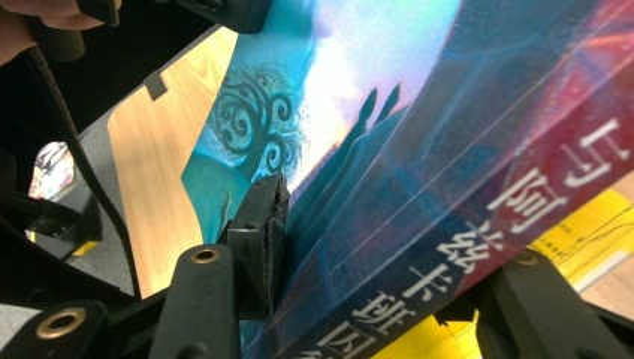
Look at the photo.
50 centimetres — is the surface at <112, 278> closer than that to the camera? no
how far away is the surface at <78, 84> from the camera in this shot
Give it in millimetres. 1272 millimetres
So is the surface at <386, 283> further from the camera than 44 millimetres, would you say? yes
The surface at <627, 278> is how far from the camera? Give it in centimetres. 15.1 centimetres
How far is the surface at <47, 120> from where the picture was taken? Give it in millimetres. 1337 millimetres
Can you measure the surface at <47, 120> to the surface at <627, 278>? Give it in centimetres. 175.7 centimetres
